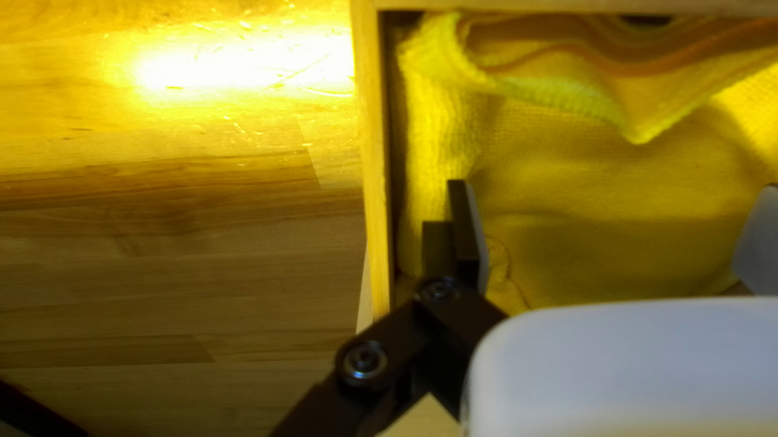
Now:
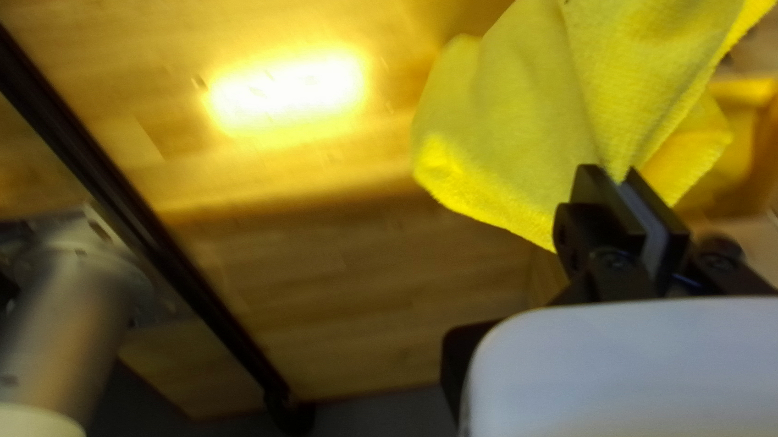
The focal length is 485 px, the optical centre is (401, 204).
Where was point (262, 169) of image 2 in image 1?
out of view
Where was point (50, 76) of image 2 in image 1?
out of view
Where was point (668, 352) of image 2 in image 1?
on the gripper
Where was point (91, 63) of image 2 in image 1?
out of view
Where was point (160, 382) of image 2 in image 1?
out of view
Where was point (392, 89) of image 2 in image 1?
out of view
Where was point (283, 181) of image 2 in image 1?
out of view
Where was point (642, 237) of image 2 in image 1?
on the gripper
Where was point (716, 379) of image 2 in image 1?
on the gripper
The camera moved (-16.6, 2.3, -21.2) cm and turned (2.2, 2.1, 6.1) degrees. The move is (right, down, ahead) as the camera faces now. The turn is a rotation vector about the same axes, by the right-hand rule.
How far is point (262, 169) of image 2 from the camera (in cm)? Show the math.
Match in image 1: out of view, so can't triangulate
Depth ≈ 42.1 cm
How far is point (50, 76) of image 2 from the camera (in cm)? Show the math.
Match in image 1: out of view, so can't triangulate
Depth ≈ 35.1 cm
